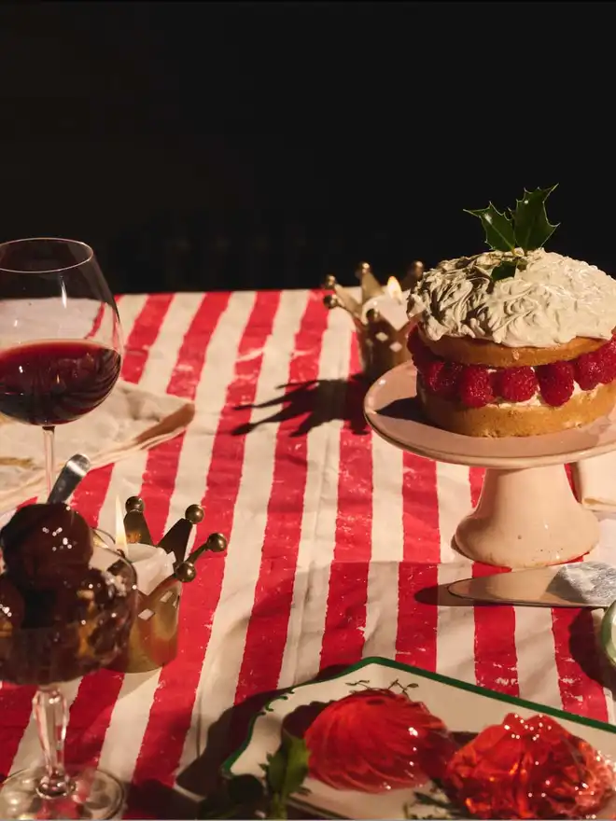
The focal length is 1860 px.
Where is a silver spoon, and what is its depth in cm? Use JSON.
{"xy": [69, 479], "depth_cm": 95.3}
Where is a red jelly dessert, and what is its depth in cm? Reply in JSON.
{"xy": [377, 744], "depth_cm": 97.6}
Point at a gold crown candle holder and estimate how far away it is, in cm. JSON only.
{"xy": [165, 591], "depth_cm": 109.0}
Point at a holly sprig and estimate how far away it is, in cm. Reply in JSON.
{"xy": [516, 229], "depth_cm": 122.2}
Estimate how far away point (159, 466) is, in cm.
139.5
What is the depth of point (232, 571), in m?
1.222
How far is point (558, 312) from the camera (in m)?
1.194
